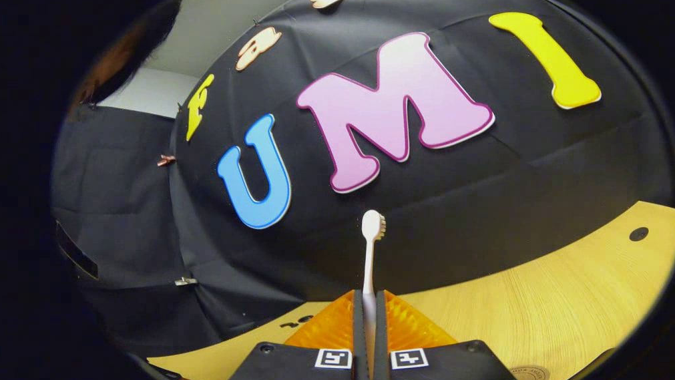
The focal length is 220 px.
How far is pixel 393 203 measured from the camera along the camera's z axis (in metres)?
0.406

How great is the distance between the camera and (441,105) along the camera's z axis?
332mm

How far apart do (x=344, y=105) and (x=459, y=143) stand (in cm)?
24.9

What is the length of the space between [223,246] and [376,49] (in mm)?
871

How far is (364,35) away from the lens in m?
0.391

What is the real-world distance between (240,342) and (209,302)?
0.418 meters

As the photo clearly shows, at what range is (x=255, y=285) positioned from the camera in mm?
681

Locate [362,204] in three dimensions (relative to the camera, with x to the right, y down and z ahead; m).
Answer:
(0.052, 0.033, 0.439)

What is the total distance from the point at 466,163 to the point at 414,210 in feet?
0.463

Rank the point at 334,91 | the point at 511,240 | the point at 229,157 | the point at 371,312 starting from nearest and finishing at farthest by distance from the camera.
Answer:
the point at 371,312
the point at 511,240
the point at 334,91
the point at 229,157

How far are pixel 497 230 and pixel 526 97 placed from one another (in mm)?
300

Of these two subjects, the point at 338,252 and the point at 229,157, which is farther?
the point at 229,157

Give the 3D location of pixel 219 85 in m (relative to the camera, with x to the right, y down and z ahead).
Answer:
(-0.499, -0.490, 0.690)

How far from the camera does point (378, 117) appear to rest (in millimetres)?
394

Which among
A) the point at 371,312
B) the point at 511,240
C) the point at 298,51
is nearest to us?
the point at 371,312

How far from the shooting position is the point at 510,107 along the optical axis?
26.6 cm

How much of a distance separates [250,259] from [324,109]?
0.581 metres

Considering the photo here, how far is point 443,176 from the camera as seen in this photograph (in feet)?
1.153

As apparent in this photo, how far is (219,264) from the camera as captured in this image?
0.761 meters

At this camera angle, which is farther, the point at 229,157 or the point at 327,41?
the point at 229,157

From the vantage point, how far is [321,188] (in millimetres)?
482

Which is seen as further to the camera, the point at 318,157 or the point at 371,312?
the point at 318,157

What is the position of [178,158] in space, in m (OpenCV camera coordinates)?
(-0.835, -0.192, 0.881)
